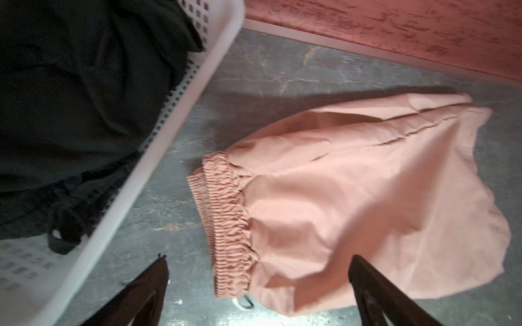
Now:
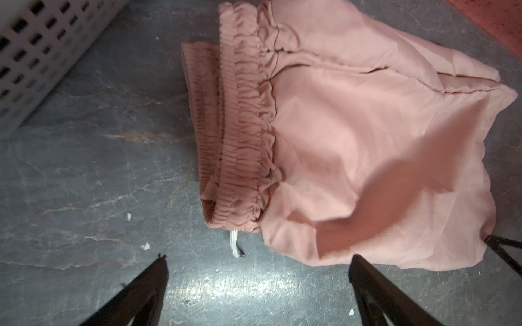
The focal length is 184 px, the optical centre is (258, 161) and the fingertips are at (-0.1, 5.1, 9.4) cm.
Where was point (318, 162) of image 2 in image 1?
[290, 234]
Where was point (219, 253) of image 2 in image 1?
[230, 305]
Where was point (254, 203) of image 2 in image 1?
[242, 279]
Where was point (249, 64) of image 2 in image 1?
[226, 188]
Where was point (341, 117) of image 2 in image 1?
[301, 195]
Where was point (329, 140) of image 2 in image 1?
[296, 213]
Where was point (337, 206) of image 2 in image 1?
[309, 265]
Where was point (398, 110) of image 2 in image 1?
[363, 164]
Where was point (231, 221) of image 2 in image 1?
[229, 293]
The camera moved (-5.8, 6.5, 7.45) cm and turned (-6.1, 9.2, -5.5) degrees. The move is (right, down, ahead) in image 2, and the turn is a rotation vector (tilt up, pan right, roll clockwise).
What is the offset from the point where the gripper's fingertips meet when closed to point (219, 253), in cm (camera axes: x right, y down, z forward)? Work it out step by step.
Match in image 1: (230, 305)
Lens distortion: small
With the camera's turn undone = (230, 305) rotated by (6.1, -9.2, 5.5) degrees = (189, 276)
Parallax in x = 189 − 219 = -30 px
Pixels from centre = 189 − 258 = -69 px
Depth = (focal length × move right − pixels from centre × move ahead) / parallax = (184 × (-5.8) − (-69) × 7.45) / (-30) = (-1067.2 − (-514.05)) / (-30) = -553.15 / (-30) = 18.4 cm
Right of the camera ≈ -3.9 cm
Down from the camera ≈ 8.7 cm
Offset = (right, down, depth) − fingertips = (-3.9, 8.7, 18.4) − (-0.1, 5.1, 9.4) = (-3.8, 3.6, 9.0) cm
Between the fingers? no
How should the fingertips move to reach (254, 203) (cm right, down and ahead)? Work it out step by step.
Match in image 1: (242, 279)
Lens distortion: small
With the camera's turn undone = (242, 279) rotated by (6.1, -9.2, 5.5) degrees = (203, 253)
Parallax in x = 203 − 254 = -51 px
Pixels from centre = 203 − 258 = -55 px
Depth = (focal length × move right − pixels from centre × move ahead) / parallax = (184 × (-5.8) − (-55) × 7.45) / (-51) = (-1067.2 − (-409.75)) / (-51) = -657.45 / (-51) = 12.9 cm
Right of the camera ≈ -0.3 cm
Down from the camera ≈ 2.7 cm
Offset = (right, down, depth) − fingertips = (-0.3, 2.7, 12.9) − (-0.1, 5.1, 9.4) = (-0.2, -2.4, 3.5) cm
Between the fingers? no
